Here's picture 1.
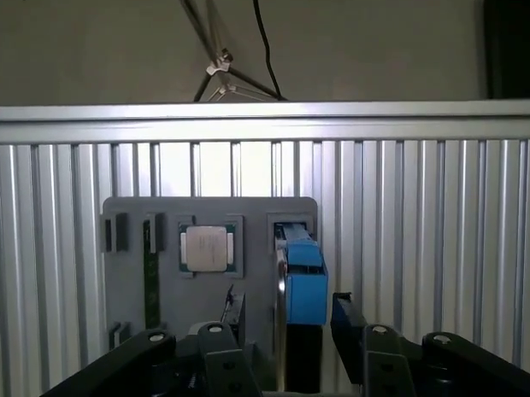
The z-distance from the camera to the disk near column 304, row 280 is 6.9 inches.
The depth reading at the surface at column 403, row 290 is 13.0 inches.
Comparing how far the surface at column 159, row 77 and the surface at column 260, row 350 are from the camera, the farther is the surface at column 159, row 77.
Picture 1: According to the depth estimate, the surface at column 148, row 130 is 12.9 inches from the camera.
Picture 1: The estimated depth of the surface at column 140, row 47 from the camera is 44.0 inches.
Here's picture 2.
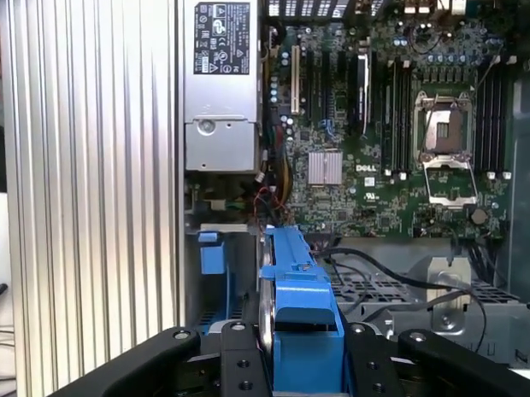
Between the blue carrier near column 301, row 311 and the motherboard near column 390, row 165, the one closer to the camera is the blue carrier.
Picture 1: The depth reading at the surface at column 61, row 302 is 13.1 inches.
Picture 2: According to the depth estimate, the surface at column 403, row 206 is 18.0 inches from the camera.
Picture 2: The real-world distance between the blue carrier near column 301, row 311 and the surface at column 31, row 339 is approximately 22.4 inches.
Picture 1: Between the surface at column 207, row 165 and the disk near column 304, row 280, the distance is 7.3 inches.
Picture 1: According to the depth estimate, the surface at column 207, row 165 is 12.9 inches from the camera.
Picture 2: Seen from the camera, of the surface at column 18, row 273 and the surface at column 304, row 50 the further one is the surface at column 18, row 273.
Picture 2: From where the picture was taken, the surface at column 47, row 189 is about 19.7 inches away.
